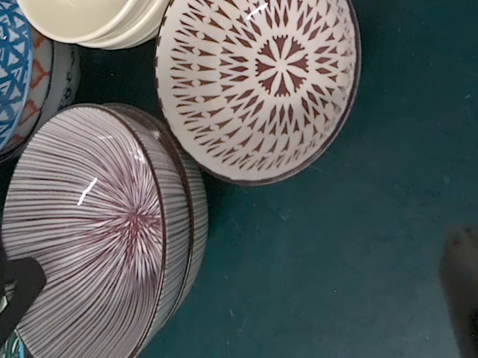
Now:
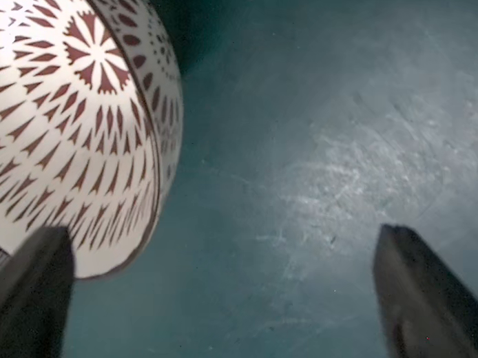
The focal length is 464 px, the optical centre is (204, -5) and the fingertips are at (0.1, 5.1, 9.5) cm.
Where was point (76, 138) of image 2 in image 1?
[253, 126]
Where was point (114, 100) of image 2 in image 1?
[287, 100]
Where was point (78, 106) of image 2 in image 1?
[257, 105]
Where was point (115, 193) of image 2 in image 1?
[285, 151]
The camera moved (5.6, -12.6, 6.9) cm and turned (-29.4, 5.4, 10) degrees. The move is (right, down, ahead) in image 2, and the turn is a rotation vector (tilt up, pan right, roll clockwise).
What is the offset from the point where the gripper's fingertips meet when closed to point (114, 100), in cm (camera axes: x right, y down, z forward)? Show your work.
In image 1: (287, 100)
Lens distortion: small
Corrected for the turn = (287, 100) rotated by (29.4, -5.4, -10) degrees = (239, -155)
Disparity in y = -155 − 100 = -255 px
Pixels from centre = -155 − (-5) = -150 px
Depth = (focal length × move down − pixels from centre × move ahead) / disparity = (464 × (-12.6) − (-150) × 6.9) / (-255) = (-5846.4 − (-1035)) / (-255) = -4811.4 / (-255) = 18.9 cm
Right of the camera ≈ -3.6 cm
Down from the camera ≈ 4.0 cm
Offset = (right, down, depth) − fingertips = (-3.6, 4.0, 18.9) − (0.1, 5.1, 9.5) = (-3.7, -1.1, 9.4) cm
Between the fingers? no
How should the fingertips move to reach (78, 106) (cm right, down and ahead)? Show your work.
In image 1: (257, 105)
Lens distortion: small
Corrected for the turn = (257, 105) rotated by (29.4, -5.4, -10) degrees = (210, -145)
Disparity in y = -145 − 106 = -251 px
Pixels from centre = -145 − (-5) = -140 px
Depth = (focal length × move down − pixels from centre × move ahead) / disparity = (464 × (-12.6) − (-140) × 6.9) / (-251) = (-5846.4 − (-966)) / (-251) = -4880.4 / (-251) = 19.4 cm
Right of the camera ≈ -5.3 cm
Down from the camera ≈ 4.3 cm
Offset = (right, down, depth) − fingertips = (-5.3, 4.3, 19.4) − (0.1, 5.1, 9.5) = (-5.4, -0.8, 9.9) cm
Between the fingers? no
